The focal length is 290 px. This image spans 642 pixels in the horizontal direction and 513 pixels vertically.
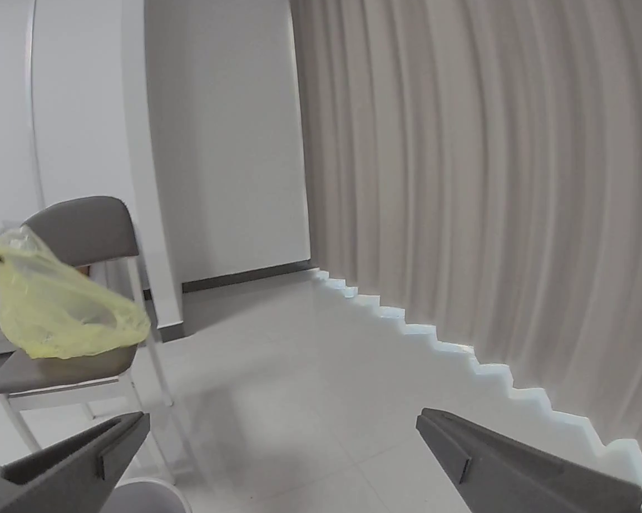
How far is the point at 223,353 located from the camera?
1.298m

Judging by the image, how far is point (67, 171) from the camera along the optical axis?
1.499m

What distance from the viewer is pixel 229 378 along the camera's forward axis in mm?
1112

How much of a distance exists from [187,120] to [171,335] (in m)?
1.522

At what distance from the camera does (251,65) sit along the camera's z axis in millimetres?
1981

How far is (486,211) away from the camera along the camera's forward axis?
3.514 feet

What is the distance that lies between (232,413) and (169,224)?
4.937 ft

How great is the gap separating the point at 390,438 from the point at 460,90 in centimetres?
126.6

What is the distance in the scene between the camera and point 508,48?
786 mm

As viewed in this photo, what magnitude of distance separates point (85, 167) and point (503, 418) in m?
2.638

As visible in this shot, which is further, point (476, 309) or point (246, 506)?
point (476, 309)

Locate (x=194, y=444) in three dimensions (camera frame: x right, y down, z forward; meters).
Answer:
(-0.394, 0.606, 0.758)

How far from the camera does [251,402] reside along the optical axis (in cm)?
97.2

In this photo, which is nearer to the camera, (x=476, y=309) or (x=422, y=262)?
(x=476, y=309)

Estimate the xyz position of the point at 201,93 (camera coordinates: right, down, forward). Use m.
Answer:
(-0.849, -1.226, 1.865)

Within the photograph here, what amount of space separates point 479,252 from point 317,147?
4.639 feet

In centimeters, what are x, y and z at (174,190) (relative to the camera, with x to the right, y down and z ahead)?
(-105.2, -49.5, 190.3)

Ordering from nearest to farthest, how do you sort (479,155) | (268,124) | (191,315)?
(479,155) < (191,315) < (268,124)

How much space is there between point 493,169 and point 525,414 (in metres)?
0.873

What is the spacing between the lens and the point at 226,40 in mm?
1852

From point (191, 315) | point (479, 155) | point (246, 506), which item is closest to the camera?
point (246, 506)

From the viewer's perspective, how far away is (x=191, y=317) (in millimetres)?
1683

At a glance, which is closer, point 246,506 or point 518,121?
point 246,506
